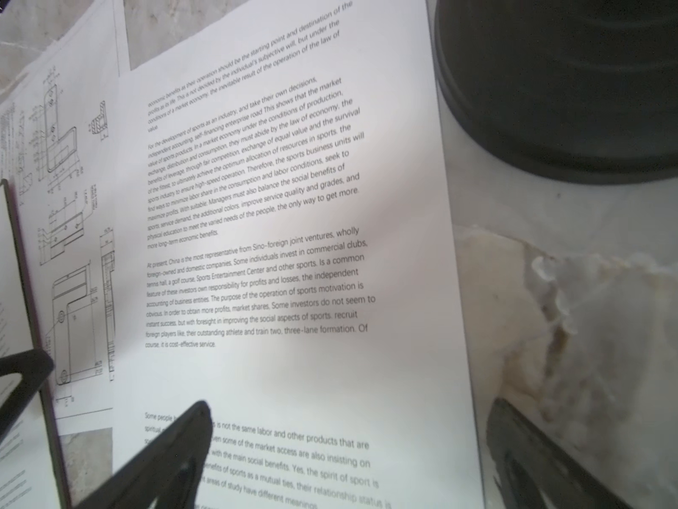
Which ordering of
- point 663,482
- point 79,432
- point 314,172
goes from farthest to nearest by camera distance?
point 79,432
point 314,172
point 663,482

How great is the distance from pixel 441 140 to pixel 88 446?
10.58 inches

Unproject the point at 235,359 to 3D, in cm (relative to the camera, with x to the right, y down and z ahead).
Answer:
(-5.1, 4.9, 14.3)

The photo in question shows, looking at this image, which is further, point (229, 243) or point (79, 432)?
point (79, 432)

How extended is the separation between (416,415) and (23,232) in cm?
34.0

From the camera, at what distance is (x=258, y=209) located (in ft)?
0.47

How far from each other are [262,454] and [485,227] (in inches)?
5.25

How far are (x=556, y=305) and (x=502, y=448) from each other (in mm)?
45

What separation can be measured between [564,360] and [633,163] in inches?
2.27

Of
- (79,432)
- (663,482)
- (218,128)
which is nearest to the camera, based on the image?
(663,482)

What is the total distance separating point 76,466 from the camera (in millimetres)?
196

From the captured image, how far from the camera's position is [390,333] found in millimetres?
112

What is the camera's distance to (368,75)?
0.404ft

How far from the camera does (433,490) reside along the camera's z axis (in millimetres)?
102

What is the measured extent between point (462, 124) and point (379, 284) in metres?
0.07

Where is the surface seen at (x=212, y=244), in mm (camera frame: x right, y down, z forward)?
(-68, -5, 155)

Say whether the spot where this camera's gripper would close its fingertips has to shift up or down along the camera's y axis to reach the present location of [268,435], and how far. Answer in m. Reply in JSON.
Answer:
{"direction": "down", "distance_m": 0.028}

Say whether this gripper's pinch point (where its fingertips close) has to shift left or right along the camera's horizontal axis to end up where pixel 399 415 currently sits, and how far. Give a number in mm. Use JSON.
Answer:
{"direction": "right", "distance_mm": 20}

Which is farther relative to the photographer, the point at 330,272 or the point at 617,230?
the point at 330,272

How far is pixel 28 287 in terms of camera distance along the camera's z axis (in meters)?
0.24

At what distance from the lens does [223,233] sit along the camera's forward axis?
0.500 feet

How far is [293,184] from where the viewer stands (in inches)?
5.35

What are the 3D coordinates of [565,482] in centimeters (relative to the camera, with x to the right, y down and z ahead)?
(5.0, 4.7, 6.1)

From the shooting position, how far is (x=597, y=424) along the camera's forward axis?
0.273 ft

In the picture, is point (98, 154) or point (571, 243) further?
point (98, 154)

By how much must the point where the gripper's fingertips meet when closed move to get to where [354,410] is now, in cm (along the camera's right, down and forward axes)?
(0.3, 1.0, 2.1)

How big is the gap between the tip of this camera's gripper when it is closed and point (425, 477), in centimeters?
4.0
